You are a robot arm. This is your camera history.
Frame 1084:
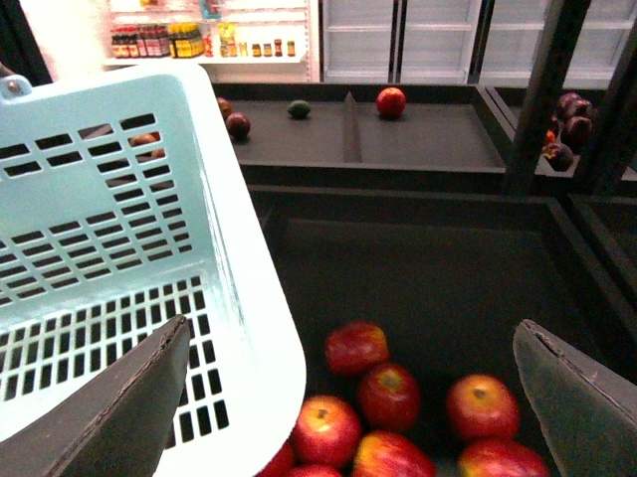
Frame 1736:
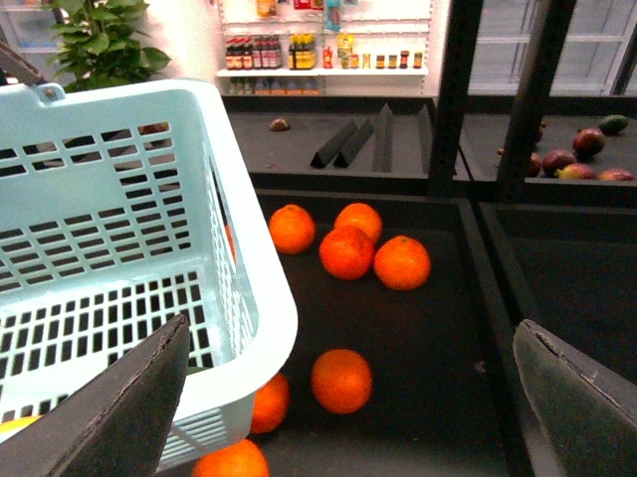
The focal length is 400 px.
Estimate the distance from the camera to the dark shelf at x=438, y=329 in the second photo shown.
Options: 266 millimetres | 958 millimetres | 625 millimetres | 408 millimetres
625 millimetres
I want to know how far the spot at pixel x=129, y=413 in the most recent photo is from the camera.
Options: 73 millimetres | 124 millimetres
73 millimetres
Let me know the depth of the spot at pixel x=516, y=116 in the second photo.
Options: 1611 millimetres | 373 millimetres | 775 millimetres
775 millimetres
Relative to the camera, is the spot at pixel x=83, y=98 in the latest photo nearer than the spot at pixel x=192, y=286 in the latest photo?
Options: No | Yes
Yes
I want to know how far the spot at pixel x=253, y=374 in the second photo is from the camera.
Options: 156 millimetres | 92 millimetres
156 millimetres
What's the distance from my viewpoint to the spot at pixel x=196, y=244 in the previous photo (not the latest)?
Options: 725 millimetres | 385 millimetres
385 millimetres
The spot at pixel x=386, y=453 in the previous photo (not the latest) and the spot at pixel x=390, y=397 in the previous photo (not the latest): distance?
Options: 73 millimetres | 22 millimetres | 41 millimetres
73 millimetres
